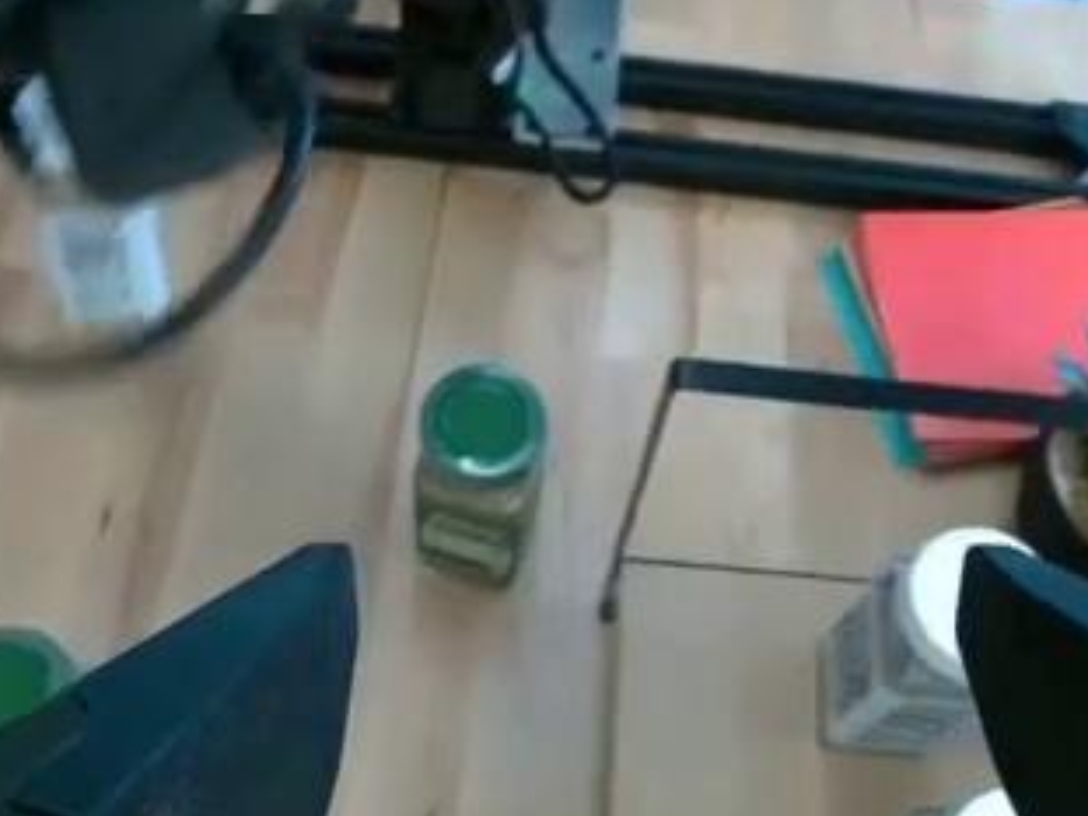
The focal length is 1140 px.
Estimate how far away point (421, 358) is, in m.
0.533
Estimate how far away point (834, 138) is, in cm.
62.5
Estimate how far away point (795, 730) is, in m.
0.411
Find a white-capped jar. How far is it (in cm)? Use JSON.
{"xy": [897, 688], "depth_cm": 34.6}
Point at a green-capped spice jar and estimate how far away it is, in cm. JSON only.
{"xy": [484, 432], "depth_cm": 39.3}
